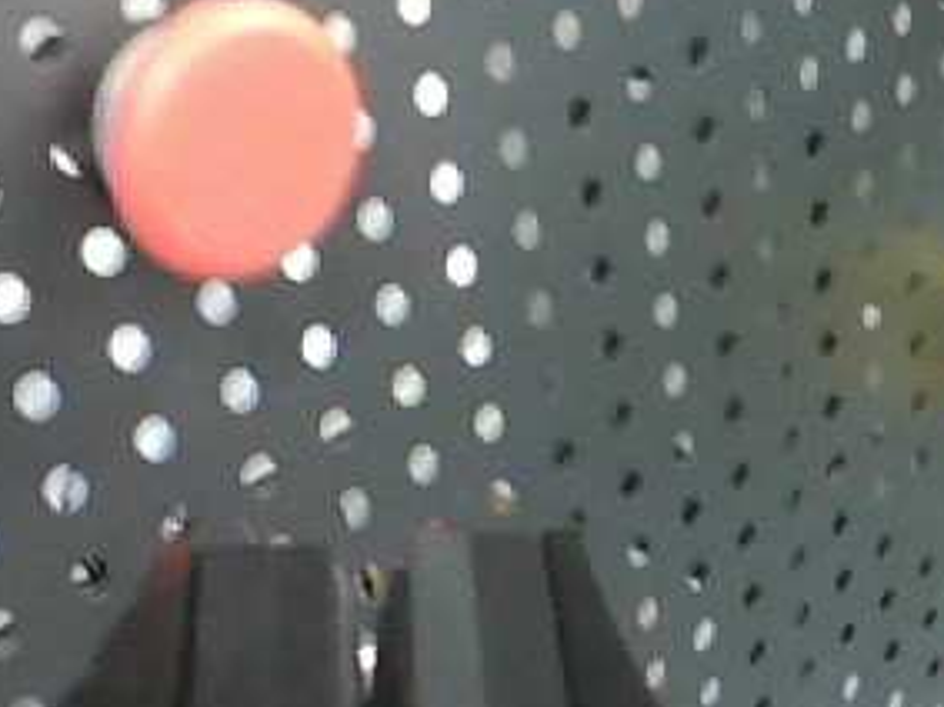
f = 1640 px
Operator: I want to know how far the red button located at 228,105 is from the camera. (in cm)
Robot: 22 centimetres.
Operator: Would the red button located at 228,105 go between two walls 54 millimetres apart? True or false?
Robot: True.
